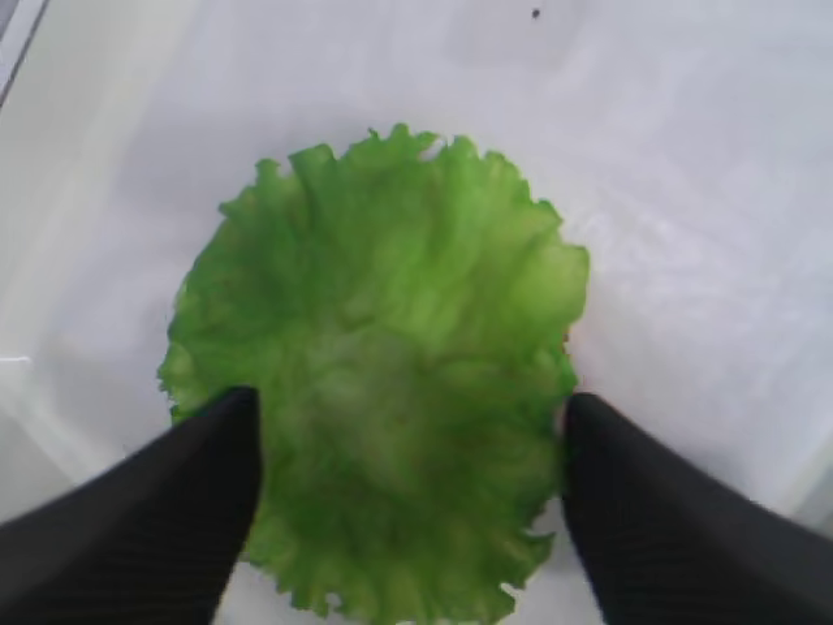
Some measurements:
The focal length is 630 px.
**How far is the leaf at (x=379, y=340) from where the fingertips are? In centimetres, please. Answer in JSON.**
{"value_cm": 3.4}

